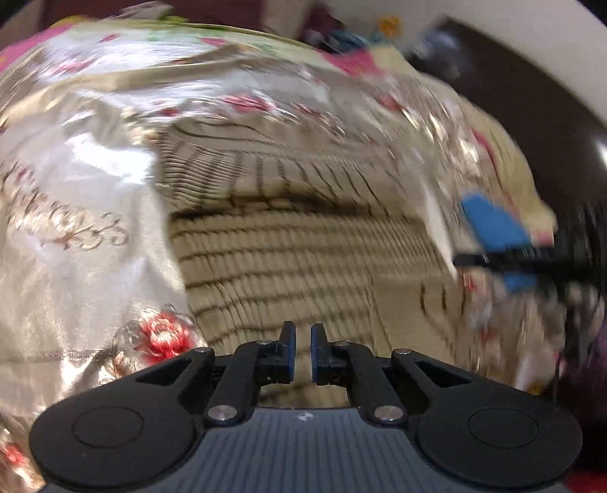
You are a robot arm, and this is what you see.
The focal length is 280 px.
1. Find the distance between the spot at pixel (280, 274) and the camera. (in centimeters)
It's roughly 26.3 cm from the lens.
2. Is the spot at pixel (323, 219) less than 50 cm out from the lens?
yes
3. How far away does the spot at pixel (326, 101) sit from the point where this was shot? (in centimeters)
63.3 cm or so.
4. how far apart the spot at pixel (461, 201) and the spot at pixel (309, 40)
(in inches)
They're about 65.5 in apart.
